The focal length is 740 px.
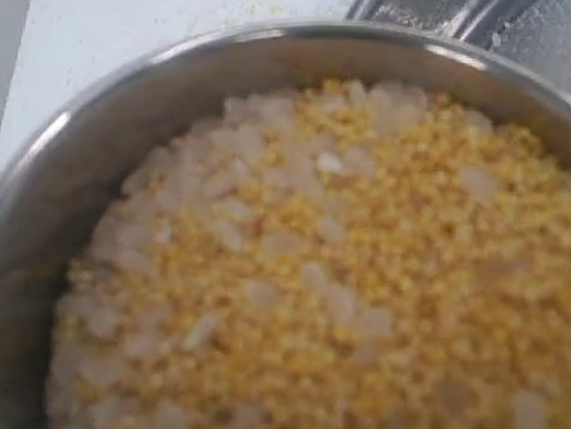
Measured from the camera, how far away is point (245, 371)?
72mm

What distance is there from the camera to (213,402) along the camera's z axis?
0.07 m

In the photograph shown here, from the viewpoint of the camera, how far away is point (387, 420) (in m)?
0.07

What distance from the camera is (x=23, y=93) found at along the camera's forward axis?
47.5cm

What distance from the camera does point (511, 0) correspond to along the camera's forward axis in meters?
0.22

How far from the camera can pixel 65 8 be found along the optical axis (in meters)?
0.46

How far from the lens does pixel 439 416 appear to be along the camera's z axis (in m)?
0.07

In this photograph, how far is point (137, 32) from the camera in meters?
0.39
